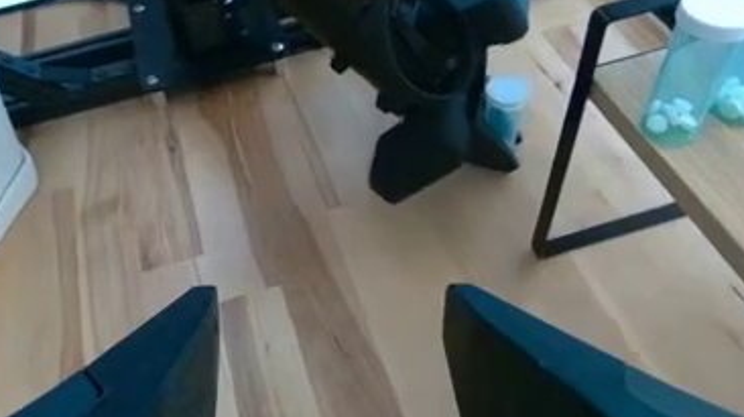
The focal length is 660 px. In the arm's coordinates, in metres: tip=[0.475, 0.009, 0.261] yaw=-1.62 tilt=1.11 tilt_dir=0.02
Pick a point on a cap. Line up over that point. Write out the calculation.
Cap: at (720, 7)
Spot straight below the gripper: below the image
Gap right in the image: about 0.139 m
Gap up in the image: about 0.146 m
Image right, in the arm's axes = (cos(yaw), sin(yaw)) = (cos(-1.62), sin(-1.62)) = (-0.049, -0.999)
Image up, in the arm's axes = (-sin(yaw), cos(yaw)) = (0.999, -0.049)
Move = gap right * image right + gap up * image up = 0.139 * (-0.049, -0.999) + 0.146 * (0.999, -0.049) = (0.139, -0.146) m
Target = tip + move = (0.475, 0.009) + (0.139, -0.146) = (0.614, -0.137) m
Distance to move = sqrt(0.139^2 + (-0.146)^2) = 0.202 m
Lined up to begin with (within 0.02 m)? 0.202 >= 0.02, so no
